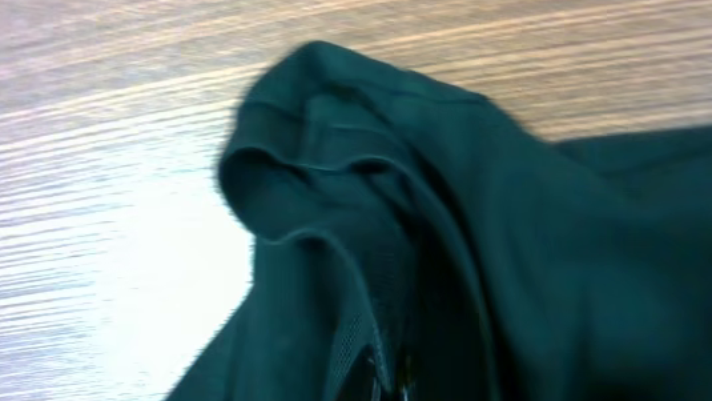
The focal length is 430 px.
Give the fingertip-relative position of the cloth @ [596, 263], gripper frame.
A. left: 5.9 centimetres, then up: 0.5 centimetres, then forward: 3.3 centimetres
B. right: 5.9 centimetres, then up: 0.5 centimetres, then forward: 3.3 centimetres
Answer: B
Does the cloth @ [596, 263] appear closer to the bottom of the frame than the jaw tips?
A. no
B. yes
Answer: A
